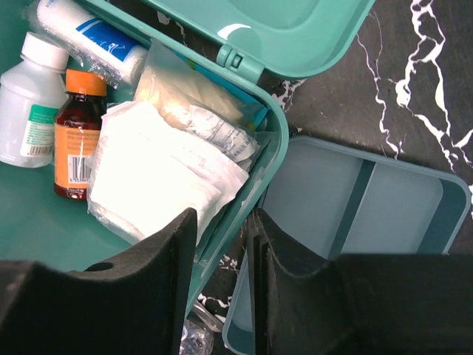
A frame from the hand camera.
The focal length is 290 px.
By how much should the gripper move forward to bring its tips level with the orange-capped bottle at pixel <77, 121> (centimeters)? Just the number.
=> 9.0
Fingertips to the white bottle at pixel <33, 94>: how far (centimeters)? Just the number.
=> 17.4
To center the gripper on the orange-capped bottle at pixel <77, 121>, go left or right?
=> left
